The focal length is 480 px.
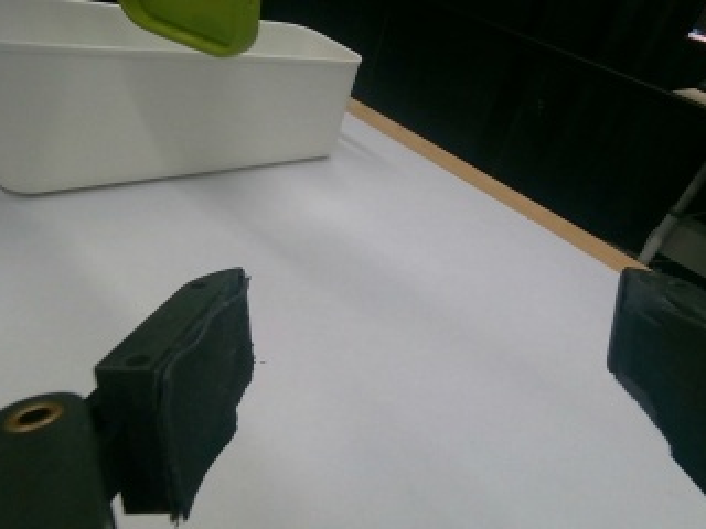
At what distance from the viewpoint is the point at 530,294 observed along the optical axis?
0.350 m

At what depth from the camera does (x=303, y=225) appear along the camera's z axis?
35.6 centimetres

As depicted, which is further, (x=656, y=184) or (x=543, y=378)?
(x=656, y=184)

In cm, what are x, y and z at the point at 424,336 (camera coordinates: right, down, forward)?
(4.4, 4.3, 28.7)

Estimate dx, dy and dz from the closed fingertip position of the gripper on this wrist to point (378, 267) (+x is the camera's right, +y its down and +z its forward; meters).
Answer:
(0.001, -0.004, 0.222)

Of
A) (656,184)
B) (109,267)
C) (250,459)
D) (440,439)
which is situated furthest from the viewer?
(656,184)

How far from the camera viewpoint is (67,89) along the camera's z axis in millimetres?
282

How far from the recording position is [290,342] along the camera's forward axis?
0.851 feet

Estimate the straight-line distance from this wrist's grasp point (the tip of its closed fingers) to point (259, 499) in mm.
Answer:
126

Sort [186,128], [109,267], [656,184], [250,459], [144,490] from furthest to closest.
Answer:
[656,184] > [186,128] > [109,267] > [250,459] > [144,490]

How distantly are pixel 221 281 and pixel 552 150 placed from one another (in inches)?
70.90

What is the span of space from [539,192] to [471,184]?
144.2 cm

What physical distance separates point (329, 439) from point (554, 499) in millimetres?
107

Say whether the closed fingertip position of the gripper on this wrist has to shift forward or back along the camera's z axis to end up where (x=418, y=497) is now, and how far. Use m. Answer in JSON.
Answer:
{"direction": "forward", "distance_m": 0.090}

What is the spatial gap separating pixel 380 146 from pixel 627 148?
61.03 inches

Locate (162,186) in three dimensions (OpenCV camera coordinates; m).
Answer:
(-0.137, -0.057, 0.355)

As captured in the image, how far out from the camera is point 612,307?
0.369 metres

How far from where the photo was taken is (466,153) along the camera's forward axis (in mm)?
1615

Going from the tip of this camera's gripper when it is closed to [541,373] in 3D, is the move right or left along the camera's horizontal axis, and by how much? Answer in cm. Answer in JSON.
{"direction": "right", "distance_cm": 9.7}

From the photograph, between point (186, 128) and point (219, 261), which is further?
point (186, 128)

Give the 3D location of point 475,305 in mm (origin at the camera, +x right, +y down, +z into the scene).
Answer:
(84, 28, 324)

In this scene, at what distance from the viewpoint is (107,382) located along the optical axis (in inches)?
2.61

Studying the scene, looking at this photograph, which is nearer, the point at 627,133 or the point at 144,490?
the point at 144,490

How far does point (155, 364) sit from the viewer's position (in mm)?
66

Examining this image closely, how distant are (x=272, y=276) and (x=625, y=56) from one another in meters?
1.906

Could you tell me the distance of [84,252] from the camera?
28.2cm

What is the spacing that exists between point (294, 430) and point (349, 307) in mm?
94
